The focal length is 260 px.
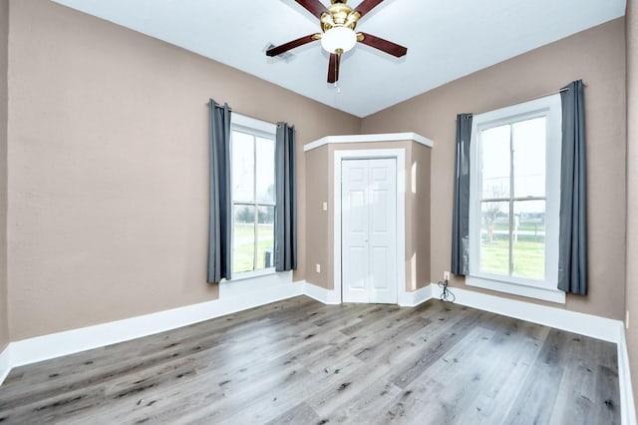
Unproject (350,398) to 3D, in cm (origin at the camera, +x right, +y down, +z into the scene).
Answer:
(21, 125, 172)

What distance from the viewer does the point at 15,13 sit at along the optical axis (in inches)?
83.1

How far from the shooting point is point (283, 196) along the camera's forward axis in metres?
3.72

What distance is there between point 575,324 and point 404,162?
2520 mm

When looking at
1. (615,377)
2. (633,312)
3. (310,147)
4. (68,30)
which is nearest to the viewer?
(633,312)

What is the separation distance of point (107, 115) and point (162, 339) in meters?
2.27

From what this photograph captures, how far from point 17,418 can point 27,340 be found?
33.0 inches

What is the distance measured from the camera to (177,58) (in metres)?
2.92

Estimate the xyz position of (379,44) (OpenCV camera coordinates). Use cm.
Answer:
(51, -143, 217)

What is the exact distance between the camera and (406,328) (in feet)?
9.07

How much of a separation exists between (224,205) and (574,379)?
3552mm

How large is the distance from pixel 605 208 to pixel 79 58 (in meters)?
5.21

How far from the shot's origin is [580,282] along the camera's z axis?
2564mm

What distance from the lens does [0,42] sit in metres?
1.96

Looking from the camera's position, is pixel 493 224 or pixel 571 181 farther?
pixel 493 224

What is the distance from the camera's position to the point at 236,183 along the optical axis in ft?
11.2

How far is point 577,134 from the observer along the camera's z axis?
8.53 feet

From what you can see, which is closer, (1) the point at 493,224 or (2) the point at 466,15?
(2) the point at 466,15

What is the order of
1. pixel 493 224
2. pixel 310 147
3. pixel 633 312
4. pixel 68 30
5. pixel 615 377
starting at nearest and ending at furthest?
1. pixel 633 312
2. pixel 615 377
3. pixel 68 30
4. pixel 493 224
5. pixel 310 147

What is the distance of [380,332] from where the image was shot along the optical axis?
2.68m

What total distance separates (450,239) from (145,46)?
440 centimetres

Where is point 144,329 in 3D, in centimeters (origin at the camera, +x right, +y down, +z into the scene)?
(-180, 121, 264)
